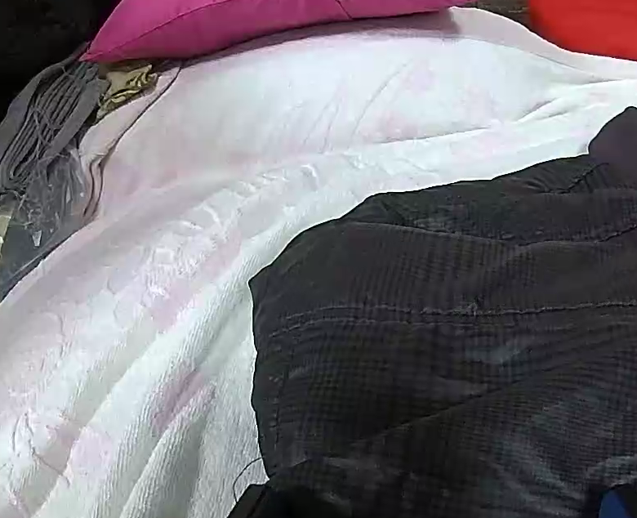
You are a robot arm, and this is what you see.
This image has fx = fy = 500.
[request] Let me know the depth of the point at (x=37, y=306). In inches, please. Answer in a sentence.
[reply] The camera is 14.7 inches from the point at (x=37, y=306).
[request] Given the point at (x=547, y=173) and the point at (x=256, y=200), return the one closer to the camera. Tell me briefly.
[reply] Looks like the point at (x=547, y=173).
[request] Depth estimate for the point at (x=540, y=413), please. In inches, please. Answer in a sentence.
[reply] It's roughly 4.7 inches from the lens.
